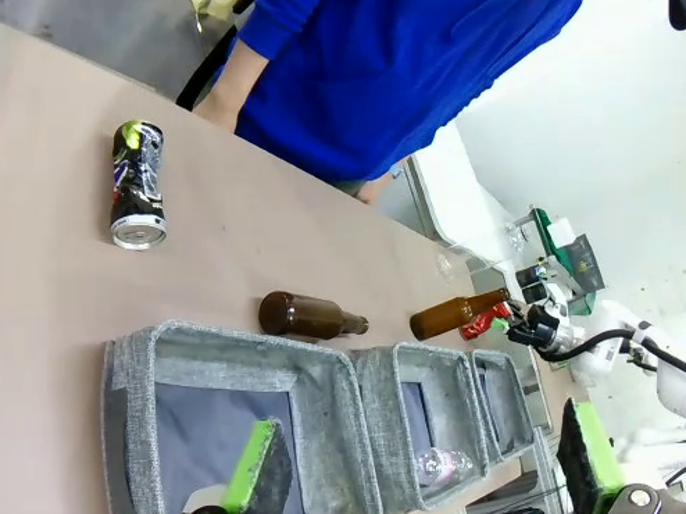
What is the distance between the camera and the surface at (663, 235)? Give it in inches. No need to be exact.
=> 126 in.
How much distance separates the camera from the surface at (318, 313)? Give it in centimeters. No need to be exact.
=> 62 cm.
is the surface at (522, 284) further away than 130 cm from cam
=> Yes.
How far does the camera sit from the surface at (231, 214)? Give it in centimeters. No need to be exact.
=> 64 cm.
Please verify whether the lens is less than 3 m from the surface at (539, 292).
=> Yes.
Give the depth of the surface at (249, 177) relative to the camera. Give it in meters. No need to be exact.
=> 0.71 m.
